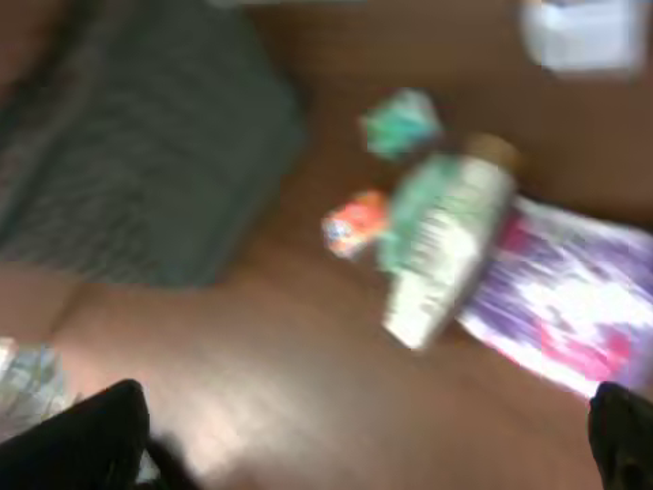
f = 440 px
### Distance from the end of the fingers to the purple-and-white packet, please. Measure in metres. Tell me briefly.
Distance from the fingertips to the purple-and-white packet: 0.264 metres.

